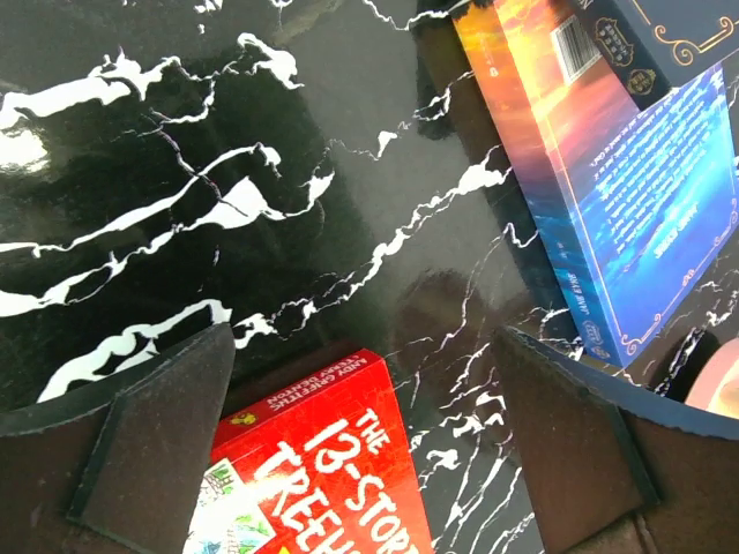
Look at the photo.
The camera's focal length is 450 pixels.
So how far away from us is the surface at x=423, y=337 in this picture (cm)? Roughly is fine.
approximately 20 cm
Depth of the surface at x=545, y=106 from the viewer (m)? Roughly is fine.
approximately 0.18 m
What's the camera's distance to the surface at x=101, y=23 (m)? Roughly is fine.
approximately 0.12 m
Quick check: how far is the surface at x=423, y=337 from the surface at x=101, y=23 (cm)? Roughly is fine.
approximately 16 cm
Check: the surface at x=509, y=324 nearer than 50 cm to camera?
yes
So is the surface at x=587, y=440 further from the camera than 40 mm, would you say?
yes
